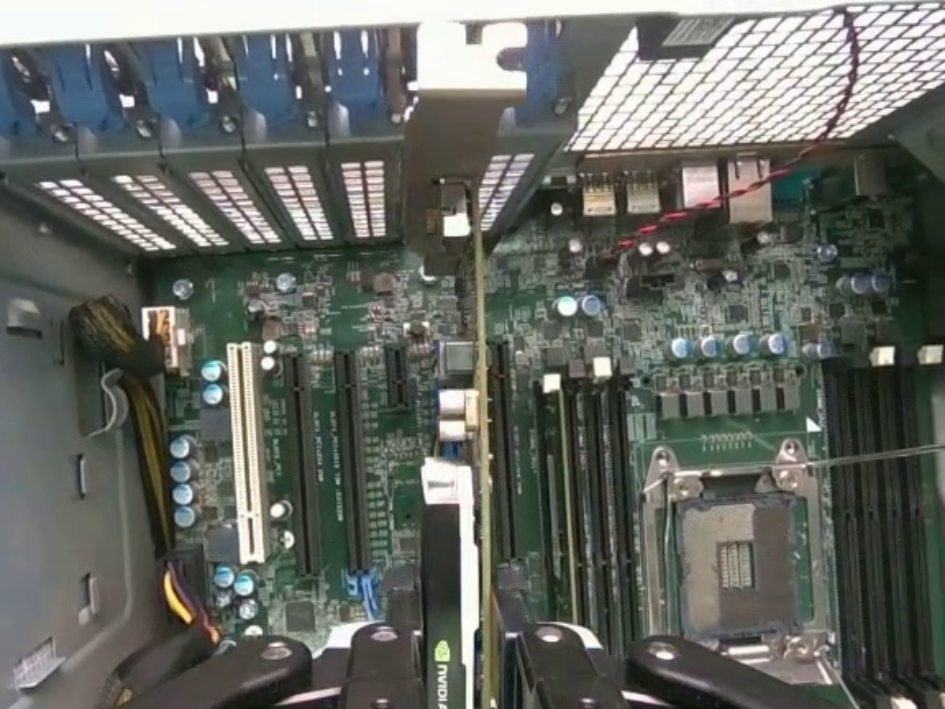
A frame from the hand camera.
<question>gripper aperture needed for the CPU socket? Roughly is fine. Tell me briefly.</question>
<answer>Maybe 5 cm.</answer>
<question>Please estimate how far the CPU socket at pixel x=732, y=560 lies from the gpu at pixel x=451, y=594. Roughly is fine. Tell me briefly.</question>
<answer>It comes to 19 cm.</answer>
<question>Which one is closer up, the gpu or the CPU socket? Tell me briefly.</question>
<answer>Should be the gpu.</answer>
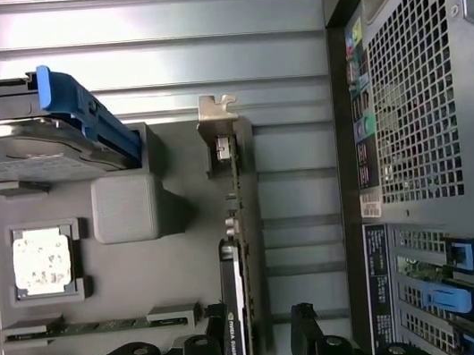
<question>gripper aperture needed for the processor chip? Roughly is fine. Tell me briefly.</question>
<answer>Maybe 5 cm.</answer>
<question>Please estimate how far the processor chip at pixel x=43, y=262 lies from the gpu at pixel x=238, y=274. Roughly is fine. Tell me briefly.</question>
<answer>It comes to 16 cm.</answer>
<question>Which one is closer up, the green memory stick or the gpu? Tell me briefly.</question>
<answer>Should be the gpu.</answer>
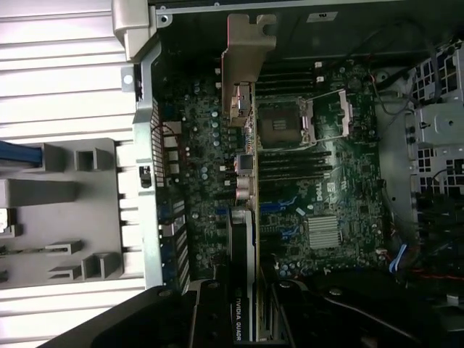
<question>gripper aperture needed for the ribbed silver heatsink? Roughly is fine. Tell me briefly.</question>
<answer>Maybe 4 cm.</answer>
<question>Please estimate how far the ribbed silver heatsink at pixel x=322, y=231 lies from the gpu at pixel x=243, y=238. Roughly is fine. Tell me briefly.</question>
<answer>It comes to 29 cm.</answer>
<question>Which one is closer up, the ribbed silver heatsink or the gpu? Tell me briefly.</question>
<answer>Should be the gpu.</answer>
